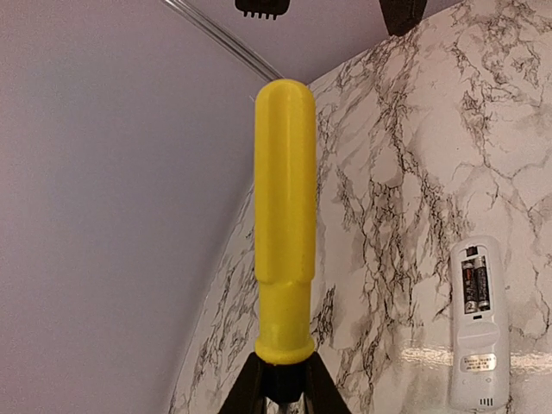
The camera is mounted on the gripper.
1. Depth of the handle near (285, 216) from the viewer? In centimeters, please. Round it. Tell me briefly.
It's roughly 7 cm from the lens.
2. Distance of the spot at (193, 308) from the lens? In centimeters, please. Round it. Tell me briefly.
Estimated at 57 cm.
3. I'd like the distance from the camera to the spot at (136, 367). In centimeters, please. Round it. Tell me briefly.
47 cm from the camera.
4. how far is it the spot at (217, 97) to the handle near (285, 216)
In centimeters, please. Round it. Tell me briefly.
It's about 71 cm.
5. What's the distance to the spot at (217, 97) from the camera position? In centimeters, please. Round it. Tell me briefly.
That's 69 cm.
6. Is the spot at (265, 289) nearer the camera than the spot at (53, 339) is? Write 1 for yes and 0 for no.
1
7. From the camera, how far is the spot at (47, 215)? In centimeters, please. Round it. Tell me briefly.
That's 42 cm.
